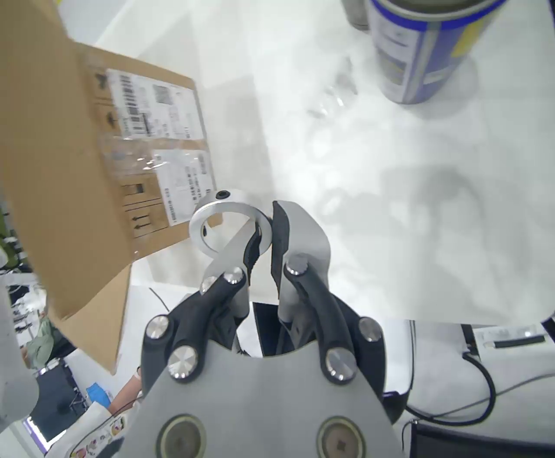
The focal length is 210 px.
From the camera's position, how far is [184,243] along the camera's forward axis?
43.6 centimetres

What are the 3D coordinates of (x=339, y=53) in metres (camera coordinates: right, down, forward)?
(0.077, -0.182, 0.212)

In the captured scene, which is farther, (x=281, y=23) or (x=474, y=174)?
(x=281, y=23)

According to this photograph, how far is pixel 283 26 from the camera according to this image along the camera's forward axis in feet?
0.762

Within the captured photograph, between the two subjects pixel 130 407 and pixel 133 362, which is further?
pixel 133 362

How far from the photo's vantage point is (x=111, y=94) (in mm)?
211

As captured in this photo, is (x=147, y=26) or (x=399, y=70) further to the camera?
(x=147, y=26)

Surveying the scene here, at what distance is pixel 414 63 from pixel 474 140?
0.129m

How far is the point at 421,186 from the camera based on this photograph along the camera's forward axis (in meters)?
0.207

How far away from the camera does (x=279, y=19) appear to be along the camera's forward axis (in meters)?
0.233

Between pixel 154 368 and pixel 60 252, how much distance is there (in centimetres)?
12.8

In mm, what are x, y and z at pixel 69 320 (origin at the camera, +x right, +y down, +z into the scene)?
(-304, 149, 297)

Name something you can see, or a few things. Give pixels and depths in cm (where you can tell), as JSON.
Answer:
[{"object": "spray can", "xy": [416, 47], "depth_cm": 9.1}, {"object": "silver metal ring", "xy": [200, 225]}]

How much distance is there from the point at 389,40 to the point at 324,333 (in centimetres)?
13.6

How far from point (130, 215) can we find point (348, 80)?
11.09 inches

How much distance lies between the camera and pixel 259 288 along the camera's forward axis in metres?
0.360

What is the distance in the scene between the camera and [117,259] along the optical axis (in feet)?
0.646

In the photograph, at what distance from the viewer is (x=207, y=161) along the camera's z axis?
1.083 feet
